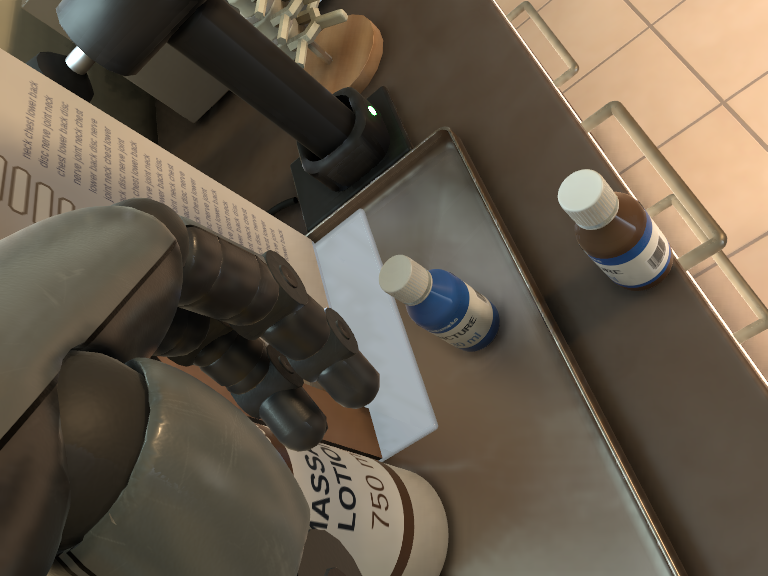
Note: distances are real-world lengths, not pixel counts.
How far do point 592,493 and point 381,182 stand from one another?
0.876 feet

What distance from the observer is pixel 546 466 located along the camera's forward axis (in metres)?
0.35

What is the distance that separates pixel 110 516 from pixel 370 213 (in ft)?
1.45

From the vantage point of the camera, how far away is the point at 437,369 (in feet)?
1.37

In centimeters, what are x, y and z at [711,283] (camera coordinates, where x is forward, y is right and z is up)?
(126.0, 61.2, 0.8)

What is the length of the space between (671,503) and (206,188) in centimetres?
32.4

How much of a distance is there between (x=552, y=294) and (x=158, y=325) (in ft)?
1.03

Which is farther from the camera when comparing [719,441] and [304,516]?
[719,441]

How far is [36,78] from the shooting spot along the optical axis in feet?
1.19

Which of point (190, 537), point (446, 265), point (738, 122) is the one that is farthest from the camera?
point (738, 122)

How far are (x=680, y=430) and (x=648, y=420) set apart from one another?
16 mm

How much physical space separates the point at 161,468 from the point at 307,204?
1.586 ft

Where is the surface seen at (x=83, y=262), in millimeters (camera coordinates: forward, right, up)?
(97, -43, 4)

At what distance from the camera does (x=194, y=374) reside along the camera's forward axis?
31.8 centimetres

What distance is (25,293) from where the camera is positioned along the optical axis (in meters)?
0.08

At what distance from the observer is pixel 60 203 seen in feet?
1.05

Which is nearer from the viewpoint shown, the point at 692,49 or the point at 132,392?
the point at 132,392

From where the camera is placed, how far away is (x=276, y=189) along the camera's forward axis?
60.5 cm

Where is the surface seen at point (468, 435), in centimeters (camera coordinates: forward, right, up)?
(38.7, 4.9, -8.5)

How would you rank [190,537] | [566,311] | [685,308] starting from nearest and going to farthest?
[190,537], [685,308], [566,311]

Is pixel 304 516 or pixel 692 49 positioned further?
pixel 692 49

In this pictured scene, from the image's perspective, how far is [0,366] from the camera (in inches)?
2.81

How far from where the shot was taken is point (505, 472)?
0.36 meters
